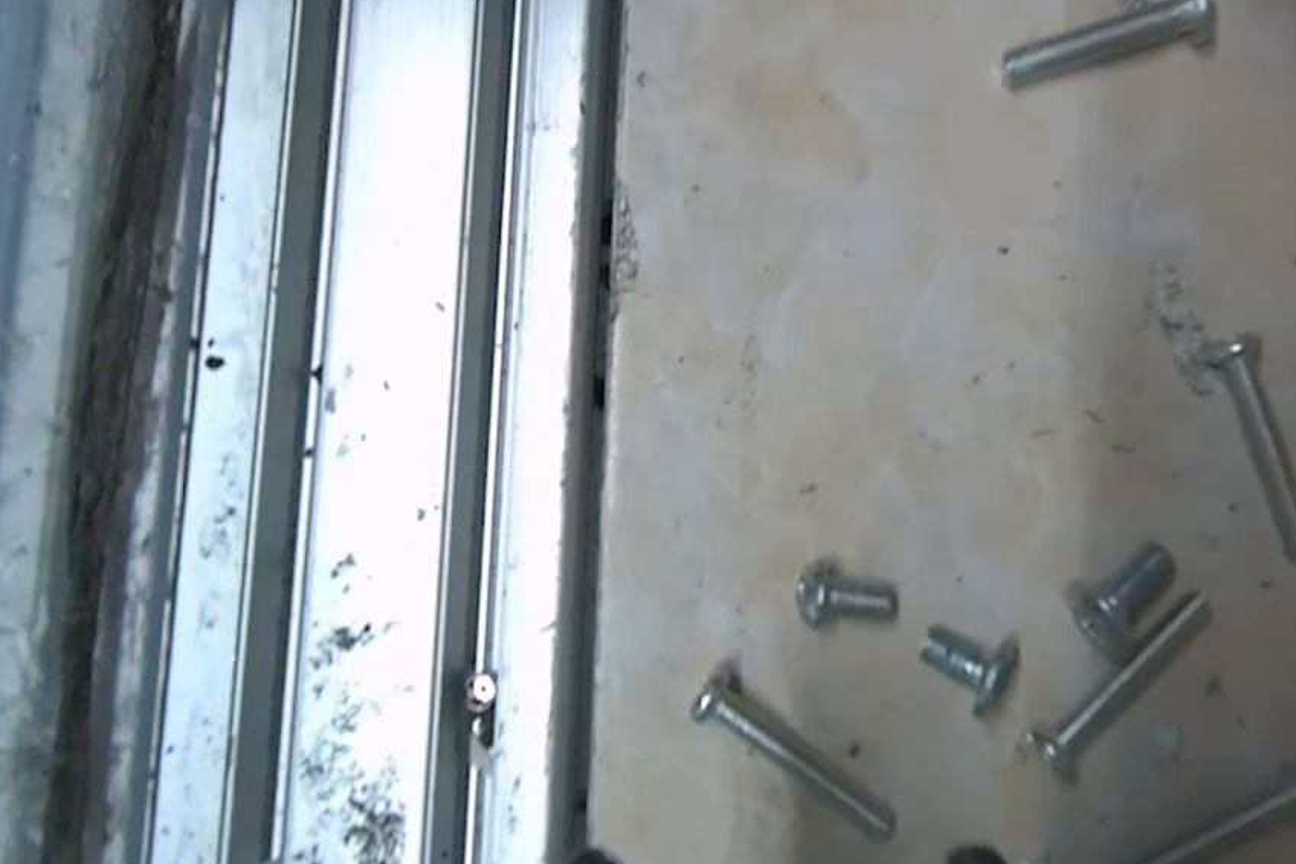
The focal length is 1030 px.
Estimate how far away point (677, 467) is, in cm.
16.1
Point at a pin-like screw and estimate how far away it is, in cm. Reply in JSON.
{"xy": [835, 594], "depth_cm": 15.4}
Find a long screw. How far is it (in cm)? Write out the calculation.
Location: (1060, 747)
Edges: (1045, 761), (1197, 594)
Size in the image = √((1197 − 1045)² + (761 − 594)²) = 226 px
Actual size ≈ 3.2 cm
Depth = focal length × actual size ÷ size in the image = 1030 × 3.2 ÷ 226 = 14.6 cm
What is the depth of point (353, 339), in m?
0.164
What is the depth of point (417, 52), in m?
0.171
